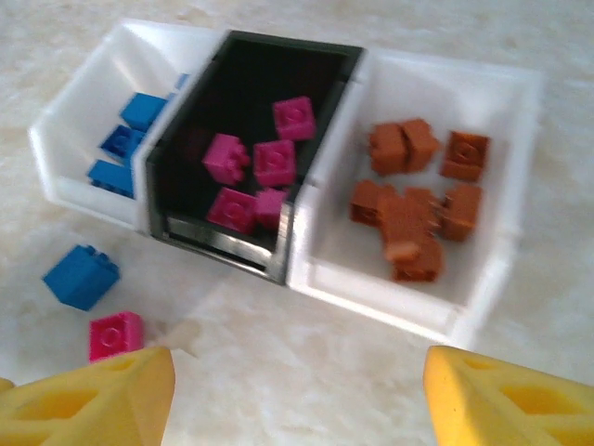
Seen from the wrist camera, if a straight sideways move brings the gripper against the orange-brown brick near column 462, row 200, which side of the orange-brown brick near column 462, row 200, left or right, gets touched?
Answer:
left
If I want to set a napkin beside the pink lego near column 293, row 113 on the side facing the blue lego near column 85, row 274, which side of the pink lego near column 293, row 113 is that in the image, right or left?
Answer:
left
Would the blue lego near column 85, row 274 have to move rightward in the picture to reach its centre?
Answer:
yes
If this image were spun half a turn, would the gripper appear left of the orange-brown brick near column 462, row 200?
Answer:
no
